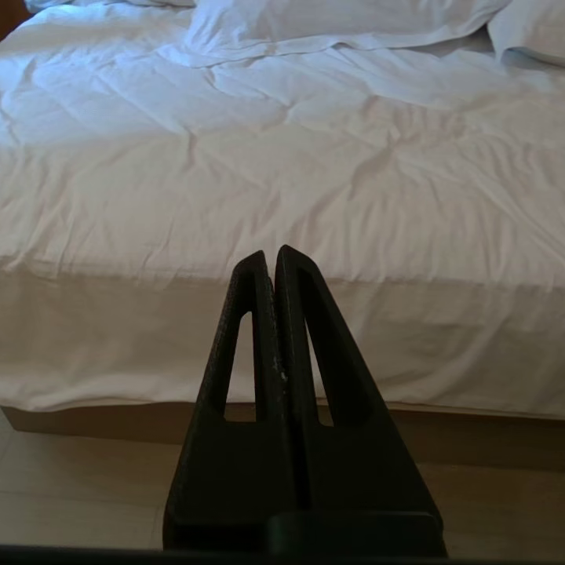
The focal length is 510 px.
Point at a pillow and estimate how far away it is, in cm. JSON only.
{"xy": [242, 28], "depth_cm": 107.4}
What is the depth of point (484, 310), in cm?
62.3
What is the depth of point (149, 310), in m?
0.684
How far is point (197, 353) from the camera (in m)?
0.721
